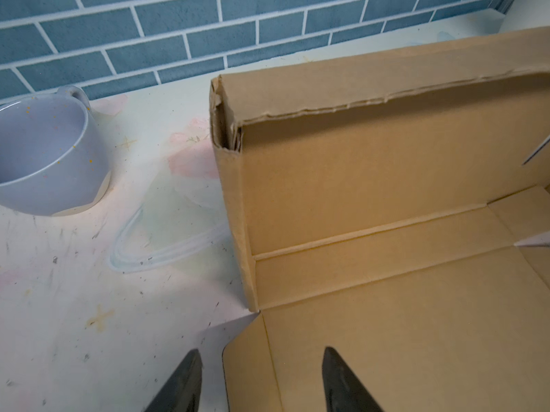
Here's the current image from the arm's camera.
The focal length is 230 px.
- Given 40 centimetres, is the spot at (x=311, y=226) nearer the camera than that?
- yep
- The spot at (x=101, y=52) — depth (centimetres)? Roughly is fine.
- roughly 36 centimetres
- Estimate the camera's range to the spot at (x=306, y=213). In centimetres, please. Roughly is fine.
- roughly 20 centimetres
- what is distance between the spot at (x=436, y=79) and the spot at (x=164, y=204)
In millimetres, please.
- roughly 265 millimetres
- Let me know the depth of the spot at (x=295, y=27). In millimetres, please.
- roughly 455 millimetres
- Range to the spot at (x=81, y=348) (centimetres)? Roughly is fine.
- roughly 19 centimetres
